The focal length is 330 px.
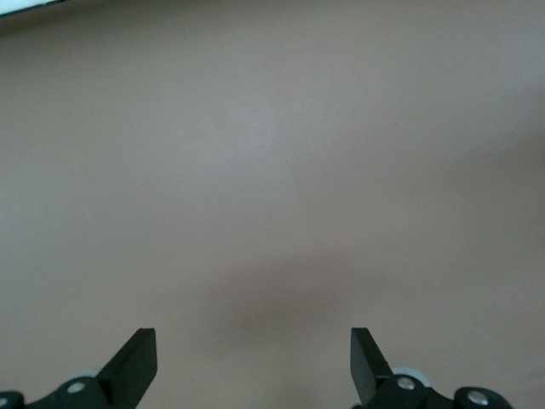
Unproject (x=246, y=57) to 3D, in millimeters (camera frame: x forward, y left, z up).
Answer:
(590, 51, 270)

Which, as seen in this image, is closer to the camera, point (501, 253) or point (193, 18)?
point (193, 18)

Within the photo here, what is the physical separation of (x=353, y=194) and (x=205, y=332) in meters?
0.380

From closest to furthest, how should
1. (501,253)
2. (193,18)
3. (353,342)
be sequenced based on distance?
(353,342), (193,18), (501,253)

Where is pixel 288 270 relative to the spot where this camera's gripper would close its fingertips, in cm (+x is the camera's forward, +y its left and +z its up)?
(45.3, -3.5, -5.4)

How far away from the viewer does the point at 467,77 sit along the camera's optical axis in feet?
1.969

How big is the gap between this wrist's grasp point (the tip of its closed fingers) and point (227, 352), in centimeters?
51.2

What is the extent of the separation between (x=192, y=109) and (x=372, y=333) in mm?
536

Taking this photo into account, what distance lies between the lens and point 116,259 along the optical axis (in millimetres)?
609

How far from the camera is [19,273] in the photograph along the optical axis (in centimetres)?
60.6

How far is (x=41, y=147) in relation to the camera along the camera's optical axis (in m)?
0.592

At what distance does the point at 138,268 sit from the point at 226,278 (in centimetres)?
16.4

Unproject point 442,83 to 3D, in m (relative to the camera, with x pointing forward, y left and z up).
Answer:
(0.600, -0.306, 0.228)

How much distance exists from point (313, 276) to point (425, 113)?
0.364 m

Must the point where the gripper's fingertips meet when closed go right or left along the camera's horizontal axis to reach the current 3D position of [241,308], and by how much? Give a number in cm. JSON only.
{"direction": "left", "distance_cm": 5.3}

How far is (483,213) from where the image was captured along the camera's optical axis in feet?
2.025

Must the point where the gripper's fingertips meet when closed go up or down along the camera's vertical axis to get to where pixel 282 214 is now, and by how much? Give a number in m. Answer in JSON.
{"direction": "up", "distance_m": 0.051}

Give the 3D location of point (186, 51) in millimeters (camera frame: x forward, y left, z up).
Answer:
(587, 158, 280)

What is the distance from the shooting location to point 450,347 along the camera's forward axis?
0.631 metres

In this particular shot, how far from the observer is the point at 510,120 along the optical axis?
60.6cm

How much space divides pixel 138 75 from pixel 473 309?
763mm

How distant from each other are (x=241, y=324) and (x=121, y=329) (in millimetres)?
226

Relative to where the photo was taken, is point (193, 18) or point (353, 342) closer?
point (353, 342)

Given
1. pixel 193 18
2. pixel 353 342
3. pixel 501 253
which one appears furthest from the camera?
pixel 501 253

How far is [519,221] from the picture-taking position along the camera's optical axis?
2.033ft

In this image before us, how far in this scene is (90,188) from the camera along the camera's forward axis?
59.9cm

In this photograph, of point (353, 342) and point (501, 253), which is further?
point (501, 253)
